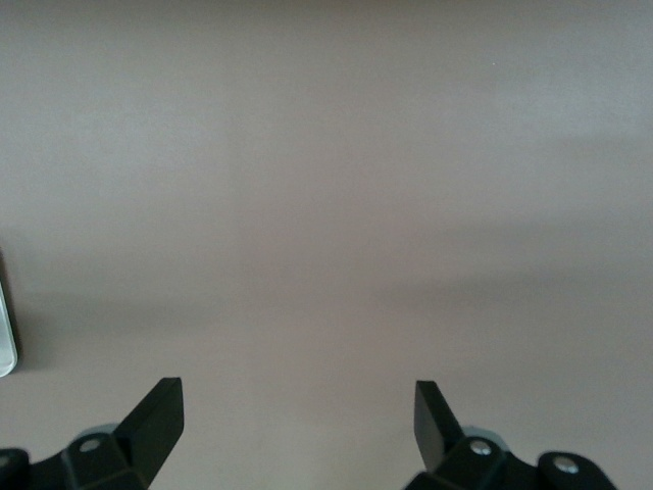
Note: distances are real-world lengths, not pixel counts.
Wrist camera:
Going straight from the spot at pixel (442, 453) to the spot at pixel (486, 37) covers 0.533 m.
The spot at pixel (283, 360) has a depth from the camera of 0.592 m.
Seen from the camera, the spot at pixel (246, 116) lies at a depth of 0.521 m.
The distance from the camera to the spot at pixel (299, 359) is 0.592 m.
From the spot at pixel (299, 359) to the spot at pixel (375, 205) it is 0.255 m.
